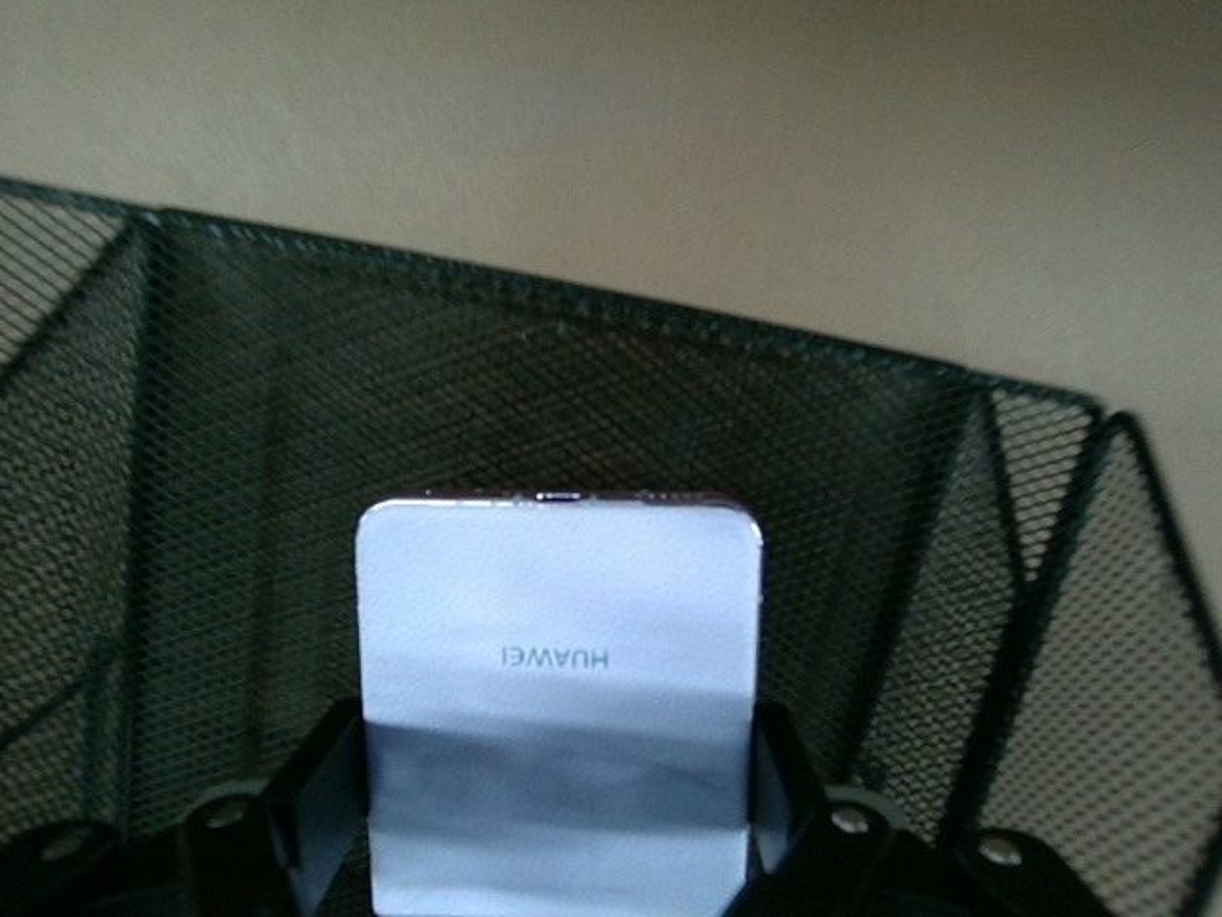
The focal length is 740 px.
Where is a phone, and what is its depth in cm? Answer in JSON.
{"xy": [558, 640], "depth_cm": 14.3}
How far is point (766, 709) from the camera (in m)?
0.14
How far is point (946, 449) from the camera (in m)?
0.22
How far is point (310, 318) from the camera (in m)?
0.21
